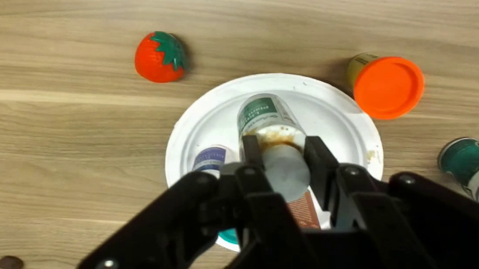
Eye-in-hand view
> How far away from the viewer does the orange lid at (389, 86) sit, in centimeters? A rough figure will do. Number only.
26
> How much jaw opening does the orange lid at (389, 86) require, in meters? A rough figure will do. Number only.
0.05
